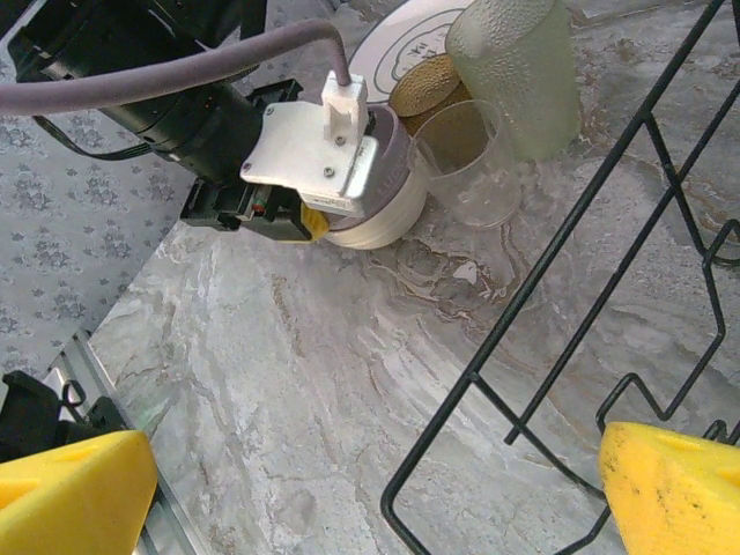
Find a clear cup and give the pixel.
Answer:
(468, 162)

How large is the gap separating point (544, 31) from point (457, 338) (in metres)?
0.211

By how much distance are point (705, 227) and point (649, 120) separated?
11.8 centimetres

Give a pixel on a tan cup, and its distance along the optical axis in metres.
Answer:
(427,84), 0.385 metres

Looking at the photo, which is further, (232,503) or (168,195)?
(168,195)

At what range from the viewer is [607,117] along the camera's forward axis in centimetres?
35.6

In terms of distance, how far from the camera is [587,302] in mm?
290

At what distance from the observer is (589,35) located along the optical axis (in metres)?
0.414

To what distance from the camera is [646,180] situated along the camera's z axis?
0.310 meters

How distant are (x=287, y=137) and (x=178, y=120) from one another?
0.194 feet

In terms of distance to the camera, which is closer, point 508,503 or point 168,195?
point 508,503

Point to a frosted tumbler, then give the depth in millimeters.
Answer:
(515,69), 297 millimeters

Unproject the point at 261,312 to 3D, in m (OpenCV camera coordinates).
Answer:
(-0.115, 0.036, 0.473)

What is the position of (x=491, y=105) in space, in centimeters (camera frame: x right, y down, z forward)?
(8.6, -12.4, 32.2)

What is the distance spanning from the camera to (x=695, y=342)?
24.7 cm

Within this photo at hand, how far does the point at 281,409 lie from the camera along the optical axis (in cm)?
39.0

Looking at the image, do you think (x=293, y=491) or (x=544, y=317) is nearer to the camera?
(x=544, y=317)

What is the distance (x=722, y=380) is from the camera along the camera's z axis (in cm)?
23.2

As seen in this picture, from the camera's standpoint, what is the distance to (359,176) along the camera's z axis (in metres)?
0.248

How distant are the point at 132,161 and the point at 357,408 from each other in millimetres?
577
